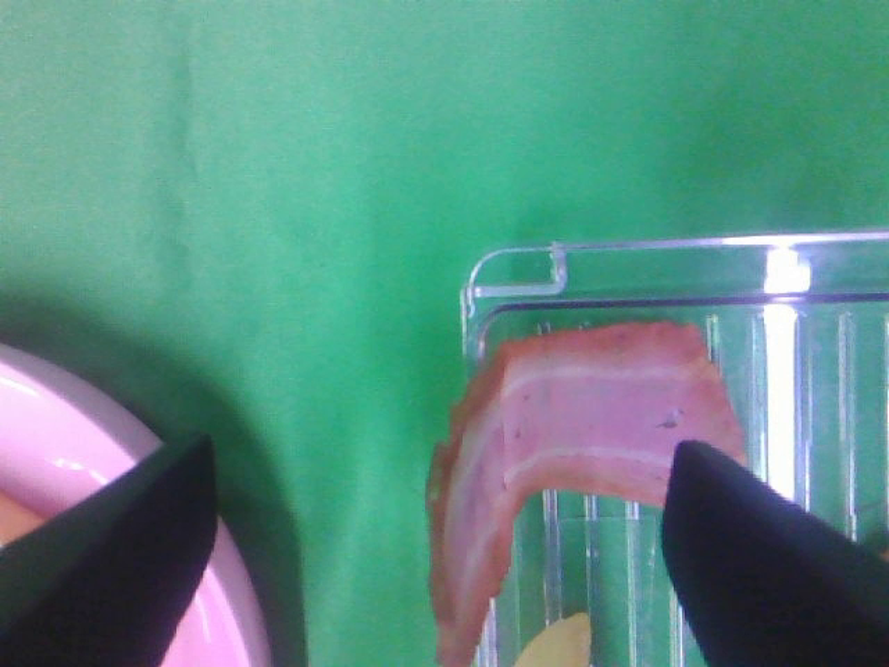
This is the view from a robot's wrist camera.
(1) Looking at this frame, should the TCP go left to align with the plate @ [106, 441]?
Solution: Yes.
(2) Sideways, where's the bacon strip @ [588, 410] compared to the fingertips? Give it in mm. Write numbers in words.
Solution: Forty millimetres right.
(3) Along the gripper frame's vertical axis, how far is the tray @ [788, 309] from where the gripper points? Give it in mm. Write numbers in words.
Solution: Six millimetres up.
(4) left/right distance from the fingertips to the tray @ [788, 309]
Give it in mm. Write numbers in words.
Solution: Ninety-three millimetres right.
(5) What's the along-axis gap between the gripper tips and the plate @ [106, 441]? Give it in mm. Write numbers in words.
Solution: Fifty-one millimetres.
